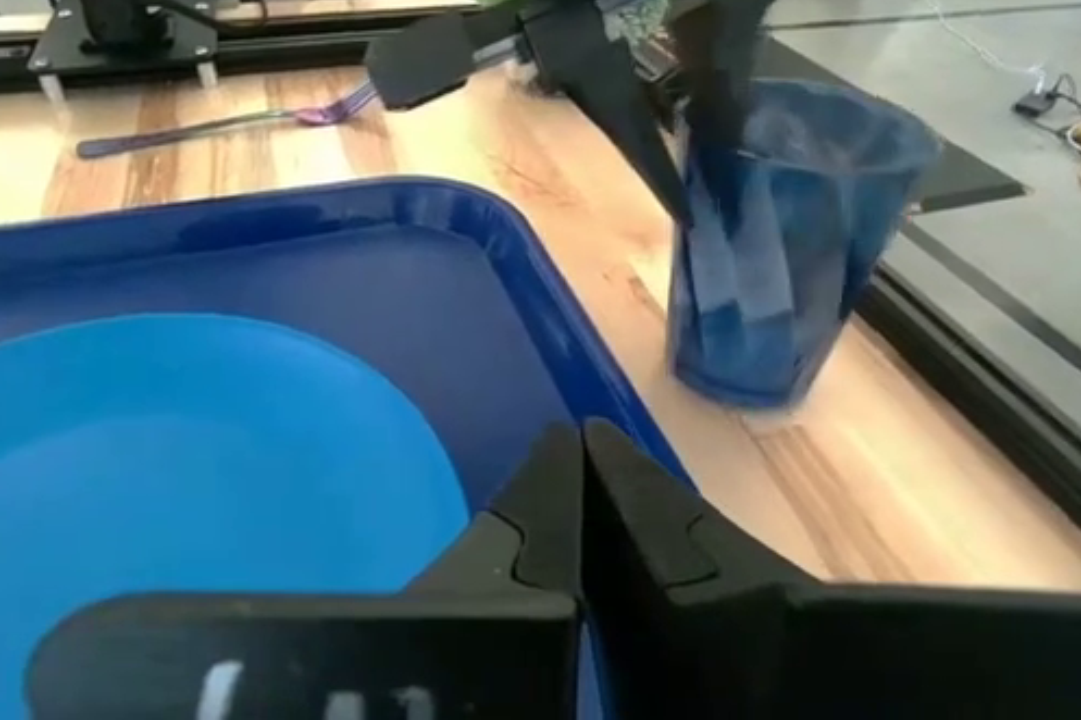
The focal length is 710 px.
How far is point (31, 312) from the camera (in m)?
0.325
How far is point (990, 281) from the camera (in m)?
1.738
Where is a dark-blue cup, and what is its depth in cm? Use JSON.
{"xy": [801, 196], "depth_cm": 23.9}
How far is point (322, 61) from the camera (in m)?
0.545
